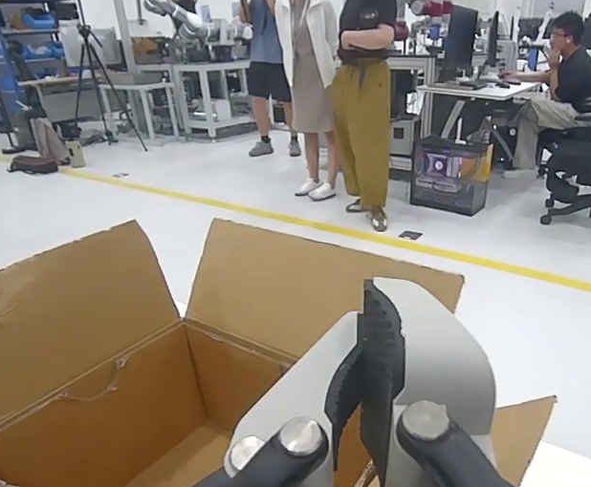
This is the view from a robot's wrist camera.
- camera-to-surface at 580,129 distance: 3.12 metres
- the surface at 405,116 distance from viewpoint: 3.64 metres
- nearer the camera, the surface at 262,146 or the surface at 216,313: the surface at 216,313
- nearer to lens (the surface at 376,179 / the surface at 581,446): the surface at 581,446
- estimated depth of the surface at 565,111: 3.19 metres
